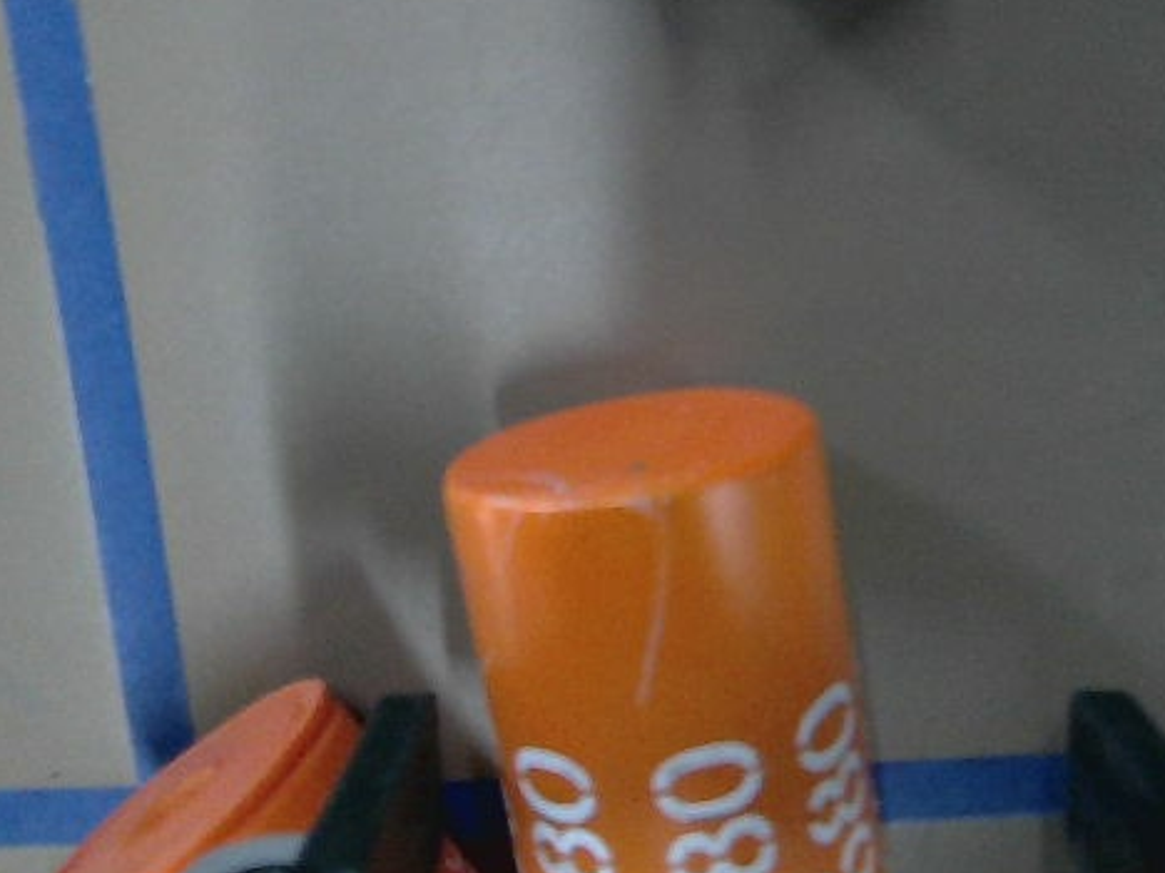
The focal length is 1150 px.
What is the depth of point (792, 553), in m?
0.123
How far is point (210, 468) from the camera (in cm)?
16.8
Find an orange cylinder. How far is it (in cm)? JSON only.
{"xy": [645, 538], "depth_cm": 11.4}
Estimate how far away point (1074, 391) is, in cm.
16.0
